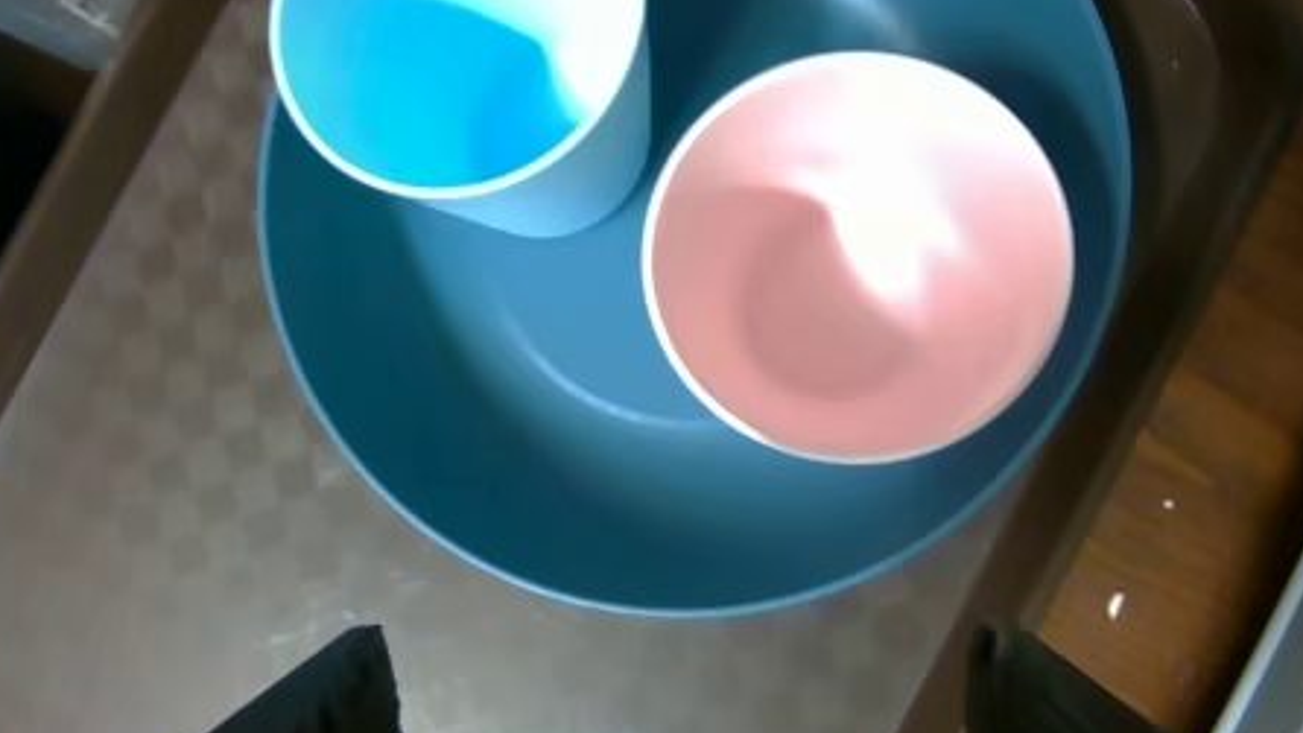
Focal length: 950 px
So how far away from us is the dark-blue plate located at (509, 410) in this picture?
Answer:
Around 262 mm.
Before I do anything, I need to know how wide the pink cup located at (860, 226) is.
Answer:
Around 77 mm.
